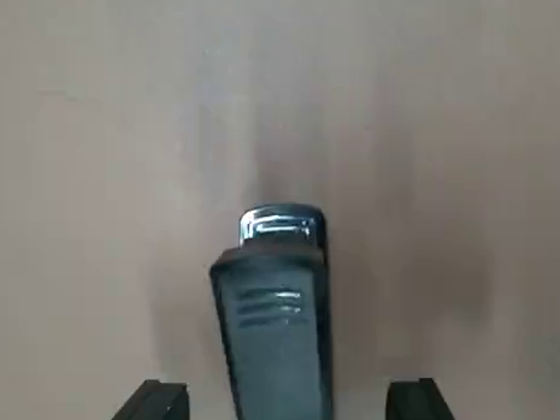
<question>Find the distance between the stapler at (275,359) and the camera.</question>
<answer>About 147 mm.</answer>
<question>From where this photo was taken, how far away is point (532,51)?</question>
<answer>About 202 mm.</answer>
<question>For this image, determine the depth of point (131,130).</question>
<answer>About 215 mm.</answer>
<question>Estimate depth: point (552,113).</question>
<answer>About 204 mm.</answer>
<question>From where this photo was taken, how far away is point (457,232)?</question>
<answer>About 212 mm.</answer>
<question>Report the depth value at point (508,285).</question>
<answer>About 212 mm.</answer>
